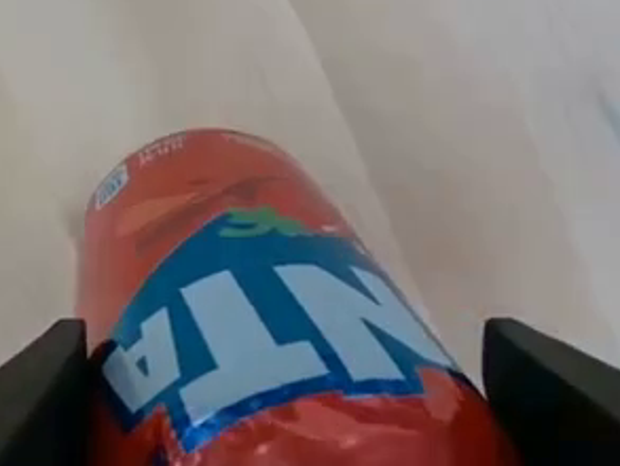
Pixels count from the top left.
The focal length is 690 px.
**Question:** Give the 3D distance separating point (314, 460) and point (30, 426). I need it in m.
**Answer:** approximately 0.031 m

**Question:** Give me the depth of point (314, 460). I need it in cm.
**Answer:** approximately 7.1 cm

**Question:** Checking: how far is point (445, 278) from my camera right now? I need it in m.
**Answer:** approximately 0.219 m

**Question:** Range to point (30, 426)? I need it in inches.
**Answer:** approximately 2.9 in

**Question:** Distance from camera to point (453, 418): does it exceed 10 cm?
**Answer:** no

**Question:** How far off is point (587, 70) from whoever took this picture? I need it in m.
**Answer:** approximately 0.213 m

